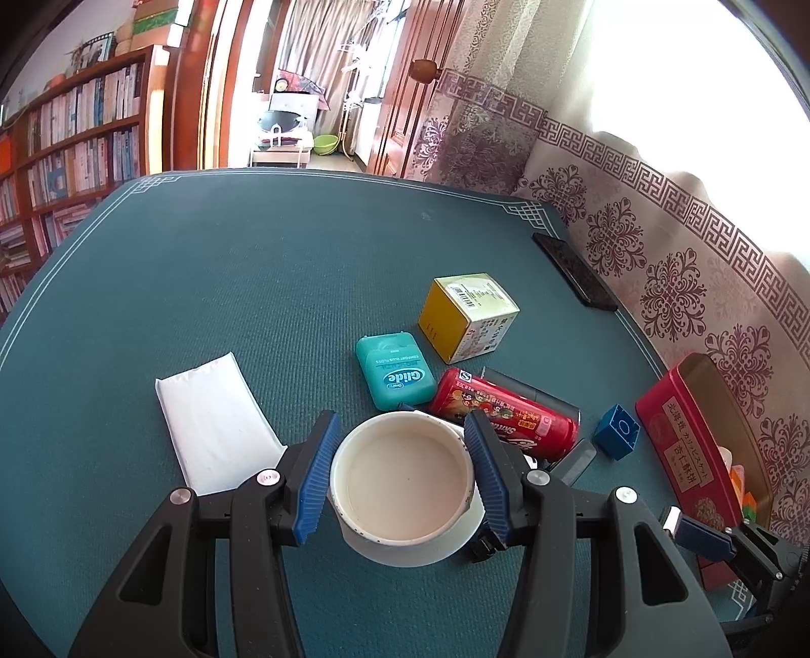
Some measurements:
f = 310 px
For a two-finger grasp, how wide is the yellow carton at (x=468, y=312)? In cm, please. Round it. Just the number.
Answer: 7
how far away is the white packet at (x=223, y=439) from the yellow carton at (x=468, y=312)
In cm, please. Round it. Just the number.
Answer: 16
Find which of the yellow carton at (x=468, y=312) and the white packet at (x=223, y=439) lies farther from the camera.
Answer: yellow carton
